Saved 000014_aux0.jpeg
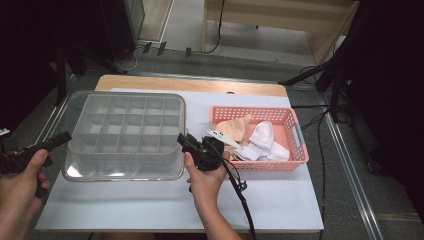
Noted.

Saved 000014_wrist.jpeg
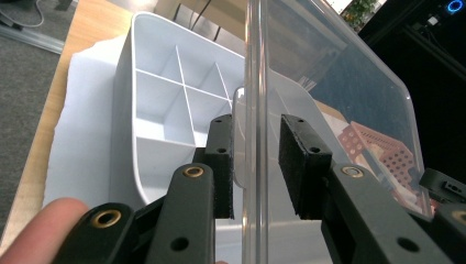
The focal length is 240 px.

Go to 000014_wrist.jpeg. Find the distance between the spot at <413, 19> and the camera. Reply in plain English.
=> Judging by eye, the spot at <413, 19> is 128.8 centimeters from the camera.
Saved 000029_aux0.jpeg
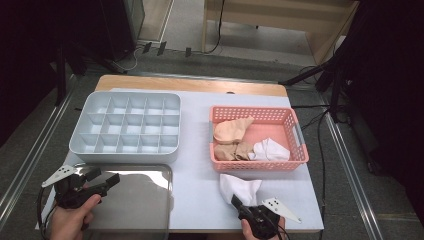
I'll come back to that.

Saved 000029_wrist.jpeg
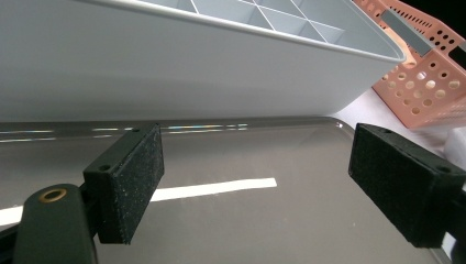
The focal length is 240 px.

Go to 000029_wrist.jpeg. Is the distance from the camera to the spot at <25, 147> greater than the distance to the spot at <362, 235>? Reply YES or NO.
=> NO
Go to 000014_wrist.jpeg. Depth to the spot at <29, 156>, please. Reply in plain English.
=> The spot at <29, 156> appears at a camera distance of 19.8 centimeters.
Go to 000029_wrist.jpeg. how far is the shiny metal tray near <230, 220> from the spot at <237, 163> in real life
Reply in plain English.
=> The segment joining the spot at <237, 163> and the shiny metal tray near <230, 220> has a length of 3.8 centimeters.
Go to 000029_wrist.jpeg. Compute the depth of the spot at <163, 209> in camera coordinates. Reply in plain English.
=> Looking through the camera, the spot at <163, 209> is about 11.7 centimeters away.
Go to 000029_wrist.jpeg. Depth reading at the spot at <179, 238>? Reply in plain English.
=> Seen from the camera, the spot at <179, 238> lies at a depth of 11.3 centimeters.
